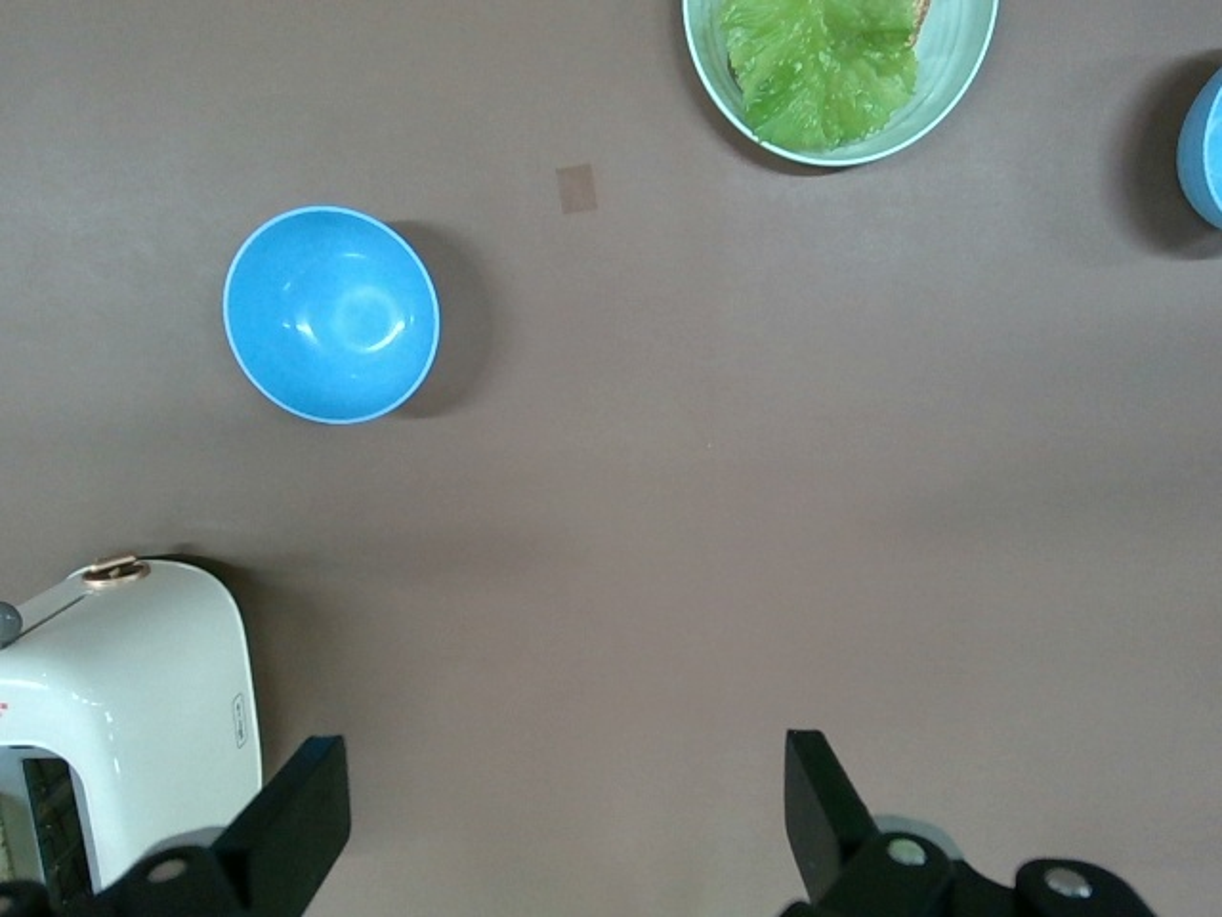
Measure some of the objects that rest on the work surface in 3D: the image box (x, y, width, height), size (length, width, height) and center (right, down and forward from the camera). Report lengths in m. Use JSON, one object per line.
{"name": "blue bowl", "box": [223, 206, 216, 218], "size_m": [0.132, 0.128, 0.051], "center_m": [-0.178, -0.094, 0.492]}

